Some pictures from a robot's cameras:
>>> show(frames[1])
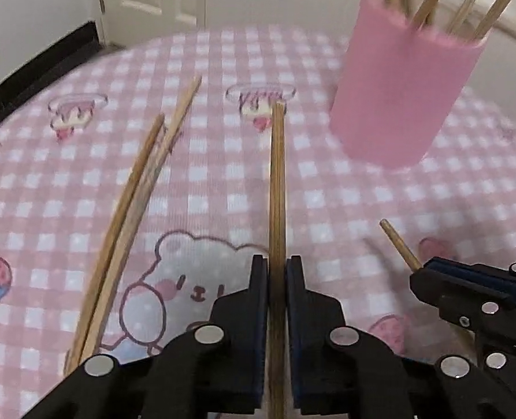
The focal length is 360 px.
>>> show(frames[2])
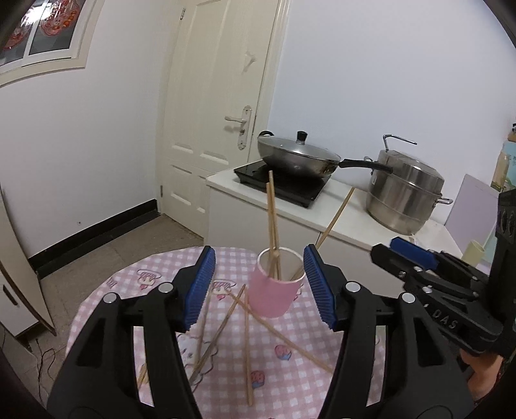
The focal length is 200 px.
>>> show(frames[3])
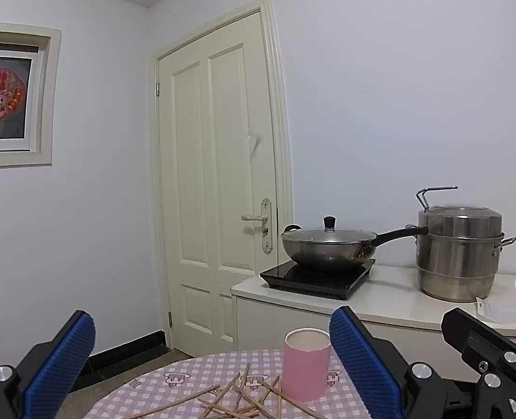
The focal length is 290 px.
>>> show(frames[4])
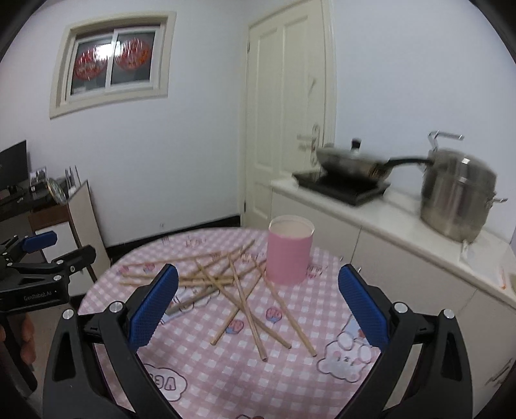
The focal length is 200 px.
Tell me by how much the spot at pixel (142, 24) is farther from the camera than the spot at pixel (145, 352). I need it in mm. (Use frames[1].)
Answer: Looks like 1152 millimetres.
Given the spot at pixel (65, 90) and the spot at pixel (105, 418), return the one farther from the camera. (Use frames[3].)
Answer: I think the spot at pixel (65, 90).
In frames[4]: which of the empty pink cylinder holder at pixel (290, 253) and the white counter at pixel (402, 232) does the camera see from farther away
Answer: That's the white counter.
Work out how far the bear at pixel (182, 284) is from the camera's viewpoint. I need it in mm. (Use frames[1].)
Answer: Estimated at 186 millimetres.
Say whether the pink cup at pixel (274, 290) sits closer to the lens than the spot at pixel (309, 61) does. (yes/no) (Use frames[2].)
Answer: yes
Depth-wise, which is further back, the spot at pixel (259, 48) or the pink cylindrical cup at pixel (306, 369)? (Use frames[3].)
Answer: The spot at pixel (259, 48), by depth.
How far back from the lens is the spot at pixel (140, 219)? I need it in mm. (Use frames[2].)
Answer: 1541 millimetres or so.
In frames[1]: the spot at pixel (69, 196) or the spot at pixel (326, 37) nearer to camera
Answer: Going with the spot at pixel (69, 196).
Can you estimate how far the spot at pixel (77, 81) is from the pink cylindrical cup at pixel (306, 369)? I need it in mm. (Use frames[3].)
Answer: roughly 1810 millimetres
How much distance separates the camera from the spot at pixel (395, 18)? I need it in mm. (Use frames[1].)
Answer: I'd say 155 millimetres.
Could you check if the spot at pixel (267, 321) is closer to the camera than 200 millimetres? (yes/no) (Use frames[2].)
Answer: no
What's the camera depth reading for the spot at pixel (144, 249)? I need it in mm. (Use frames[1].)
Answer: I'd estimate 195 millimetres.
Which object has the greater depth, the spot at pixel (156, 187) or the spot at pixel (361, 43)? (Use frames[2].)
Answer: The spot at pixel (156, 187) is deeper.
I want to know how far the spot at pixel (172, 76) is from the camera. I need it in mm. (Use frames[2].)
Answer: Close to 1195 millimetres.
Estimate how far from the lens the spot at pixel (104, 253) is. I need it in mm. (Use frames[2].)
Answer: Its depth is about 1092 millimetres.
